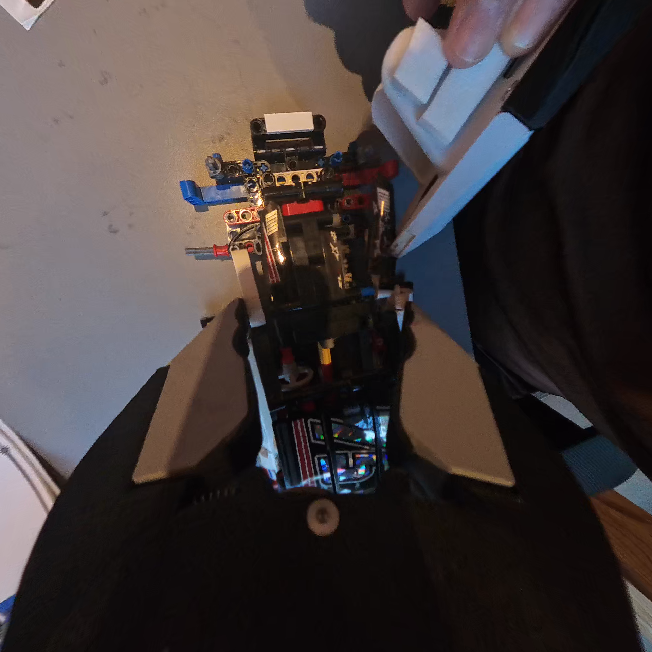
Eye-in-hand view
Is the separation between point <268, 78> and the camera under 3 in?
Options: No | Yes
No
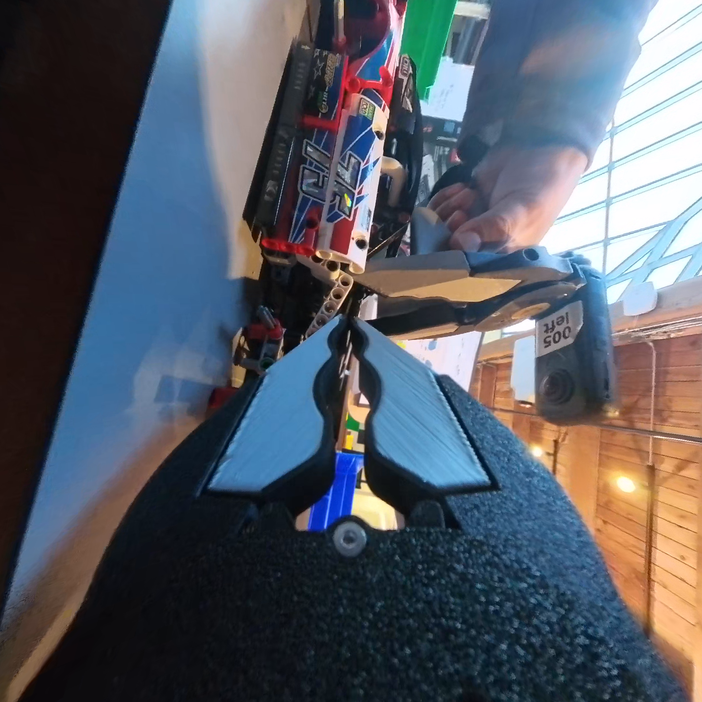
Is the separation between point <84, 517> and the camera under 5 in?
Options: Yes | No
Yes
